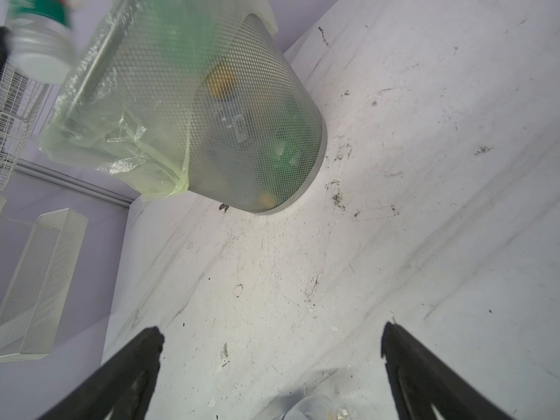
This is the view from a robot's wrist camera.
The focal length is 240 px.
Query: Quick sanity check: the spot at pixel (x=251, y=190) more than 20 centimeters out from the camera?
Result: yes
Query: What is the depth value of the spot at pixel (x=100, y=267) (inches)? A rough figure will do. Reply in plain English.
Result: The spot at pixel (x=100, y=267) is at a depth of 29 inches.
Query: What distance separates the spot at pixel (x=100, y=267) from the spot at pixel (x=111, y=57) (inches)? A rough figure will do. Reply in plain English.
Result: In the real scene, the spot at pixel (x=100, y=267) and the spot at pixel (x=111, y=57) are separated by 31 inches, point to point.
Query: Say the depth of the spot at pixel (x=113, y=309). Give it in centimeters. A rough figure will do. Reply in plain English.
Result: The spot at pixel (x=113, y=309) is at a depth of 68 centimeters.
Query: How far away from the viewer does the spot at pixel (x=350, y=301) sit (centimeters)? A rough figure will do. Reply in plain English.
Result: The spot at pixel (x=350, y=301) appears at a camera distance of 28 centimeters.
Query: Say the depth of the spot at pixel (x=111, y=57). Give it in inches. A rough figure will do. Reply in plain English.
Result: In camera coordinates, the spot at pixel (x=111, y=57) has a depth of 6 inches.
